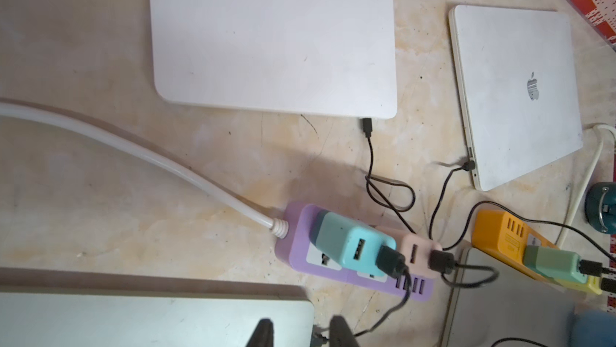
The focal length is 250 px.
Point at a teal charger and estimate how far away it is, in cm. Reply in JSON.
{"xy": [351, 242], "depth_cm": 14.7}
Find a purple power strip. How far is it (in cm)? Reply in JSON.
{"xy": [299, 214], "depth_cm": 18.4}
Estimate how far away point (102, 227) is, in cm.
15.8
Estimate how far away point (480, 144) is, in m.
0.304
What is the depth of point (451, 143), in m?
0.300
